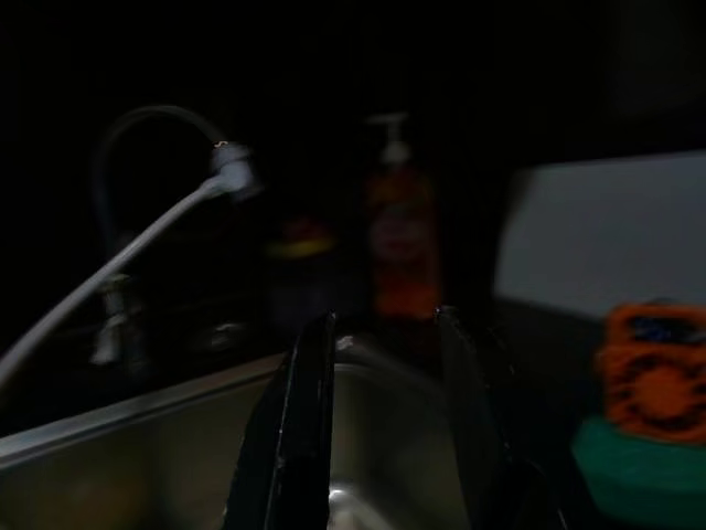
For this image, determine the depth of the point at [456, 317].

10.0 cm.

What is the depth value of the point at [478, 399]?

I'd estimate 7.4 cm.

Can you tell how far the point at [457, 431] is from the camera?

The camera is 8.5 cm from the point at [457, 431].

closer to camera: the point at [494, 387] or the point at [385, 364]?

It looks like the point at [494, 387] is nearer.

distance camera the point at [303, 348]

Somewhere near 8.5 cm.

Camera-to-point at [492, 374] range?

The point at [492, 374] sits about 7.6 cm away.

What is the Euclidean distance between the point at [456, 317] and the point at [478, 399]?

They're about 2.8 cm apart.

